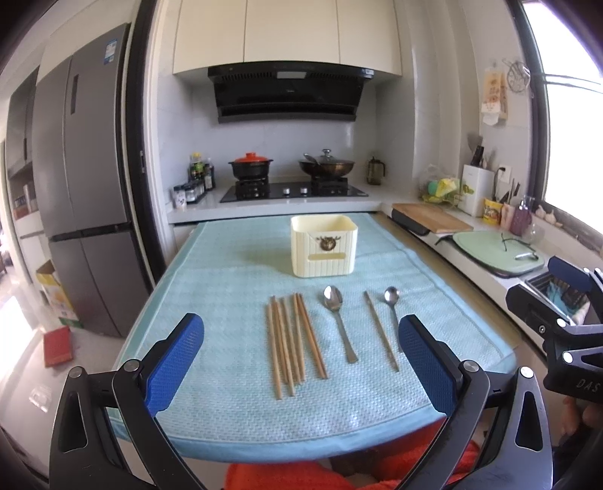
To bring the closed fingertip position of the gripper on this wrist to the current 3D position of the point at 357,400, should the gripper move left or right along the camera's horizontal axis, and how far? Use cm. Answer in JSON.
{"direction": "right", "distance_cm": 8.3}

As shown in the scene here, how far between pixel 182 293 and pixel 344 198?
84.2 centimetres

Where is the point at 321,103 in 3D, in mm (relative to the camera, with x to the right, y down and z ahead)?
(133, -875, 1199)

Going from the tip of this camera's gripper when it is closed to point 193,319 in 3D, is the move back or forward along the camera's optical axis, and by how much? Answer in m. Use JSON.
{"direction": "back", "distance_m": 0.032}

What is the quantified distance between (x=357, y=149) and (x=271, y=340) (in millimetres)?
1443

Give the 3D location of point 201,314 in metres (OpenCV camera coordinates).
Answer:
(-0.209, 0.138, 0.454)

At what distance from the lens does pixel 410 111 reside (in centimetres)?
98.6

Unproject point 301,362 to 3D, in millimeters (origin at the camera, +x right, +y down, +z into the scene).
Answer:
(3, 183, 348)

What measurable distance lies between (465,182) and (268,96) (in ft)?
3.815

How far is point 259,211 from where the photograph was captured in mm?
991

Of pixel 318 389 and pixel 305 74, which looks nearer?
pixel 318 389

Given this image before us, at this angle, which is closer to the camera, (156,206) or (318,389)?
(318,389)

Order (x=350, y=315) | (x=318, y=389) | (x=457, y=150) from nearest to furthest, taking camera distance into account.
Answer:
(x=318, y=389), (x=350, y=315), (x=457, y=150)

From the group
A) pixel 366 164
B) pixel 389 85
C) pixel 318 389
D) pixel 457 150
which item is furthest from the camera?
pixel 366 164

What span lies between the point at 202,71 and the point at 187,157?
0.530 m

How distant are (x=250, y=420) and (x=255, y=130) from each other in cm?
148.3

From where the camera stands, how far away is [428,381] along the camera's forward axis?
0.073m

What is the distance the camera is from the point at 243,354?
1.198 ft

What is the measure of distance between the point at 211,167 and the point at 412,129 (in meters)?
1.207

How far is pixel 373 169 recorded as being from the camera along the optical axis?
1420mm

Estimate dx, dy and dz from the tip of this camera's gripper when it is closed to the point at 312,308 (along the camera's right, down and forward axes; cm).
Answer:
(2.7, 8.8, 34.3)

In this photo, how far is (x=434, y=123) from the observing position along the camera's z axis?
0.976 m

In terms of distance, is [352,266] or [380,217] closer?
[352,266]

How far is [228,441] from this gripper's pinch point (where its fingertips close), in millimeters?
253

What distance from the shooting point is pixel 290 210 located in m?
1.010

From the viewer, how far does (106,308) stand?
1.029 m

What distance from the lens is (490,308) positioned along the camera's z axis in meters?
0.422
